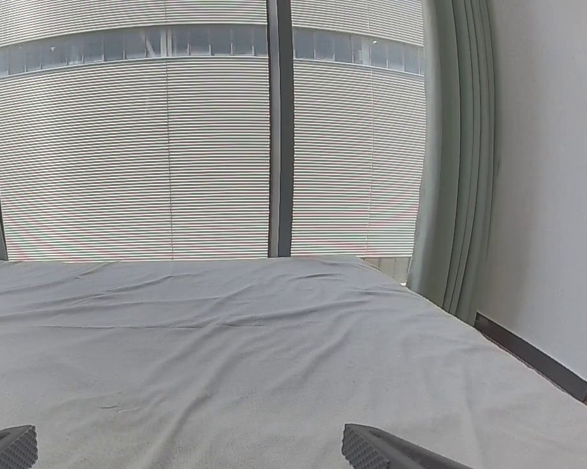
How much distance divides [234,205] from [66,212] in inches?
32.65

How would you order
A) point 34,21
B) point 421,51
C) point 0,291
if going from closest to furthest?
point 0,291 → point 34,21 → point 421,51

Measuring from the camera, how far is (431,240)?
167.0cm

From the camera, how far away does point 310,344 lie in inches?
29.64

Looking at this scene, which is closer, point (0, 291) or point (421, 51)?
point (0, 291)

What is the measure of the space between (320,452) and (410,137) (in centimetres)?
159.8

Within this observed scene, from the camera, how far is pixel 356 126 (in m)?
1.611

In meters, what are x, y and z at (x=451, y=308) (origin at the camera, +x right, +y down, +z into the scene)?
(0.867, 0.377, 1.763)

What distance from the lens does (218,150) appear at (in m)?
1.534

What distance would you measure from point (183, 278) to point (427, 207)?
1.209 meters

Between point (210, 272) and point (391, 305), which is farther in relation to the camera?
point (210, 272)

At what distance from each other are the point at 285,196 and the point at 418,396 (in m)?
1.095

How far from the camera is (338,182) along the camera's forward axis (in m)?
1.621

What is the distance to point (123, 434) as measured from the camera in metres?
0.393

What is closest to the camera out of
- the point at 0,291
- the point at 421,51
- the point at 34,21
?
the point at 0,291

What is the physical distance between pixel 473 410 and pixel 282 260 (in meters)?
1.037

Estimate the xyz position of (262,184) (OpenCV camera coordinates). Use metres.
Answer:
(-0.148, -0.247, 1.631)

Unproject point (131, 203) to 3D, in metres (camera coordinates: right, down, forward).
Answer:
(-0.753, -0.157, 1.431)

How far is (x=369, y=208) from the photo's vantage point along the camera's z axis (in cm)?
169.0

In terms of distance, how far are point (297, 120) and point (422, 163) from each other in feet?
2.168

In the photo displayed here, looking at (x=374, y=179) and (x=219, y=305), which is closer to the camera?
(x=219, y=305)

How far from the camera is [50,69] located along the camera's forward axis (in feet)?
3.944

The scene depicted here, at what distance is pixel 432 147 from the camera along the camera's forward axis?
5.266 feet
